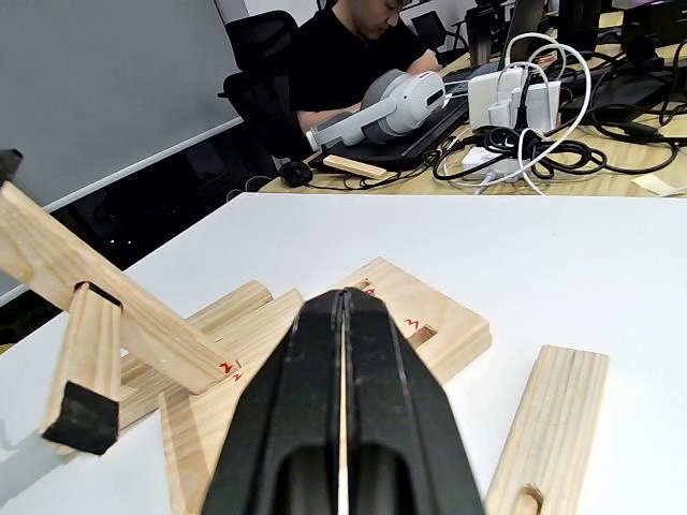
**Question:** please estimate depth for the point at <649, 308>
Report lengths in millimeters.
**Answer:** About 232 mm from the camera.

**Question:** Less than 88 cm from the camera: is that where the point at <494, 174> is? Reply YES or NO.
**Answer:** YES.

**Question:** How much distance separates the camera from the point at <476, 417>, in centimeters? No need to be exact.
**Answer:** Approximately 21 cm.

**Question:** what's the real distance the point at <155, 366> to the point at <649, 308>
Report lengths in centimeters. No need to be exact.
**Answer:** Estimated: 37 cm.

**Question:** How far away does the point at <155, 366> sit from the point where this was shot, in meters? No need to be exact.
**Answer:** I'd say 0.25 m.

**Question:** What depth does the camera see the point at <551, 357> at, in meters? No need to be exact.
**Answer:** Somewhere near 0.21 m.

